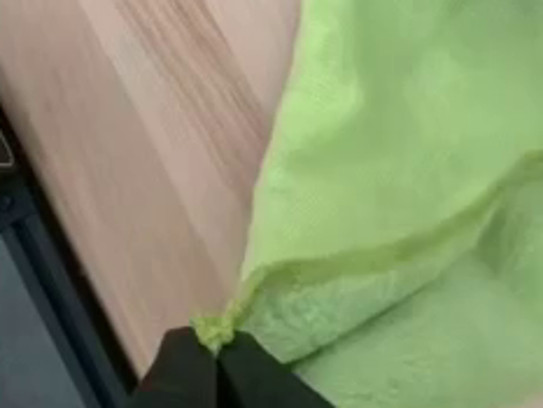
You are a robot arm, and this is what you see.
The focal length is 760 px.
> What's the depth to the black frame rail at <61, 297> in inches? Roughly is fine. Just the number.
12
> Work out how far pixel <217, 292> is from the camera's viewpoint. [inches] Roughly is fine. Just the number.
12
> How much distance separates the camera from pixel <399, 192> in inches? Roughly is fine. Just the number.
11
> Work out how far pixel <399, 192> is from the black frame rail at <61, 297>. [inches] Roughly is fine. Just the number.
6
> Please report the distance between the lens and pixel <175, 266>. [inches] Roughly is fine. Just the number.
12
